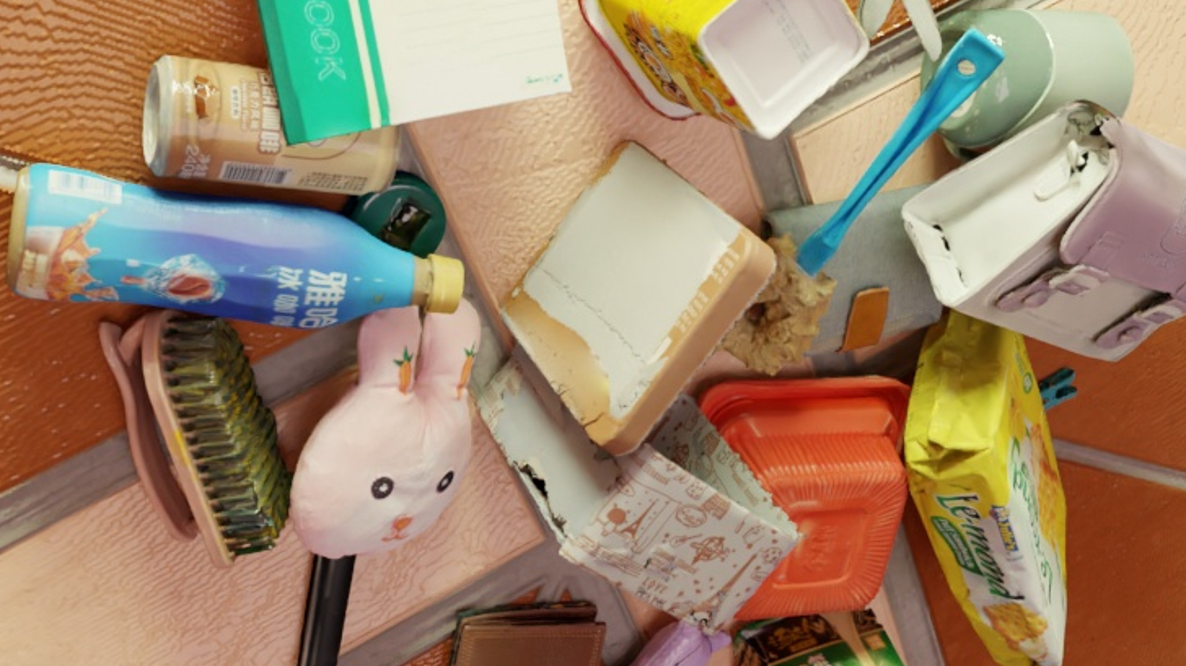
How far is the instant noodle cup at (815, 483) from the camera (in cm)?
99.6
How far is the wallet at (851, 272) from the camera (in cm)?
95.4
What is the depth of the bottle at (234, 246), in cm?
75.2
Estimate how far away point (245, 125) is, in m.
0.71
